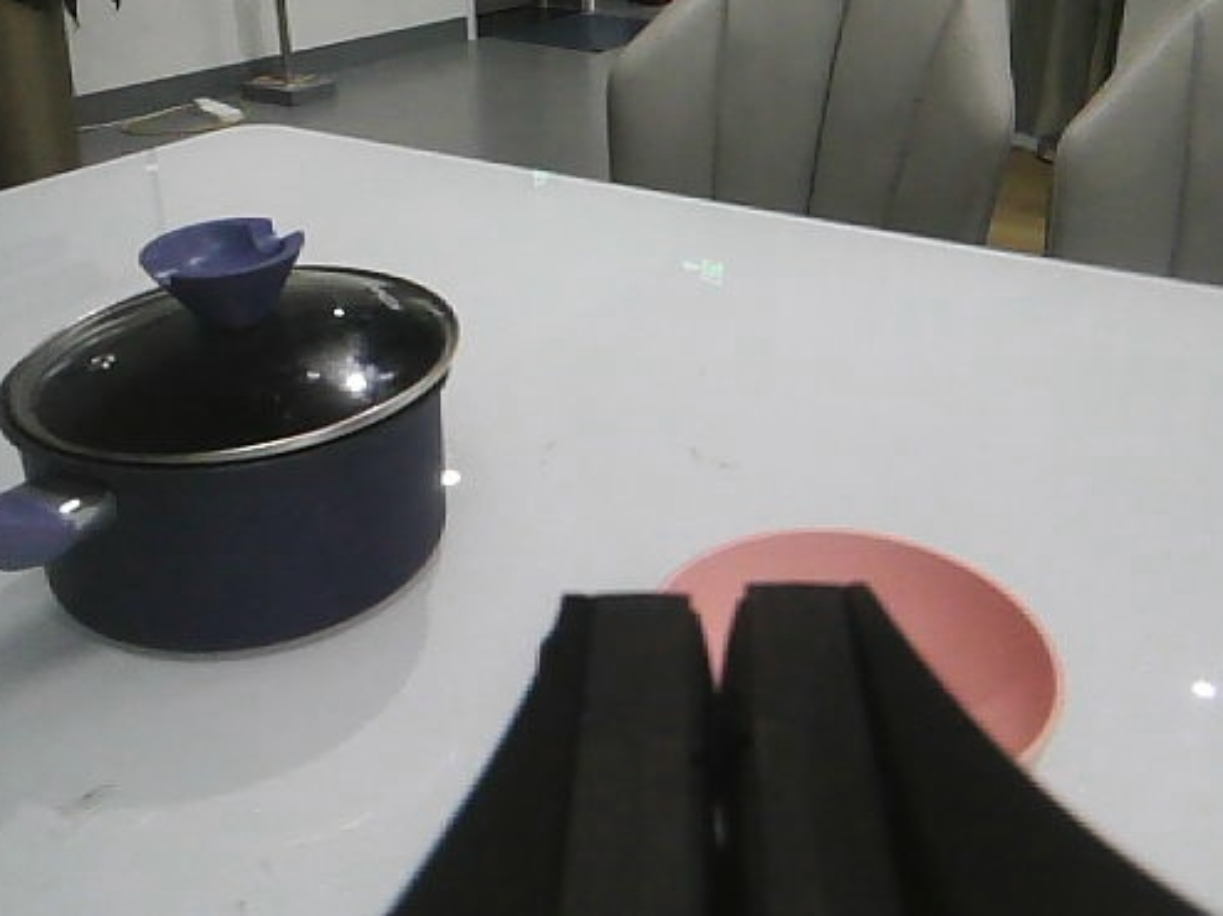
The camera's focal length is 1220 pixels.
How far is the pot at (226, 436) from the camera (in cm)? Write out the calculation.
True size ≈ 17.6 cm
Edge pixels: (18, 363), (441, 526)
Size in pixels = √((441 − 18)² + (526 − 363)²) = 453 px
Depth = focal length × true size ÷ size in pixels = 1220 × 17.6 ÷ 453 = 47.4 cm
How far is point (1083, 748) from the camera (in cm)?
43.6
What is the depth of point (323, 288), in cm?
53.5
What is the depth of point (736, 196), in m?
1.49
